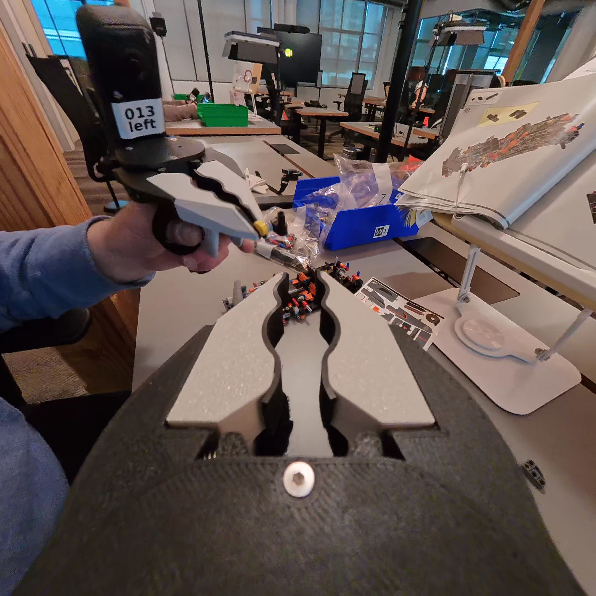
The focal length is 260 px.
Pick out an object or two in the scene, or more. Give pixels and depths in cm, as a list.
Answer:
- open instruction book (513, 149): 33.3 cm
- white book stand (496, 351): 39.2 cm
- blue bin (354, 219): 57.1 cm
- sticker sheet (398, 310): 46.0 cm

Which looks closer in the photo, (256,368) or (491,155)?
(256,368)

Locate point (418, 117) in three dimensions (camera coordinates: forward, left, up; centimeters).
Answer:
(448.9, -208.3, 311.4)

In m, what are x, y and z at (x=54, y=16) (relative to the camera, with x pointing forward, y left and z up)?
(4.468, 4.082, 4.712)

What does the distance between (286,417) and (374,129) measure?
3.012m

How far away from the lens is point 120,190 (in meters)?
2.893

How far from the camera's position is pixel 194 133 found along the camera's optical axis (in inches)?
62.05

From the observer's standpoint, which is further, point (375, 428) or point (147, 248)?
point (147, 248)

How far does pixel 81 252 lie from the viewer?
28.1 centimetres

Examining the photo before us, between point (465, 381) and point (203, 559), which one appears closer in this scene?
point (203, 559)

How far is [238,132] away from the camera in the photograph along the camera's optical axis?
5.422 ft

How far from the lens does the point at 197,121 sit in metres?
1.778

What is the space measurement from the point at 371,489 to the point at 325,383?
2.8 cm

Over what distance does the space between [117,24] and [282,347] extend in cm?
34.9

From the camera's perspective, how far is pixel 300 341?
40.5 cm

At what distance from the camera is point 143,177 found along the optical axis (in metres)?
0.202

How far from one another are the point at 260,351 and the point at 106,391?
1.001 m

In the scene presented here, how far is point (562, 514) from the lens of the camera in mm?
251
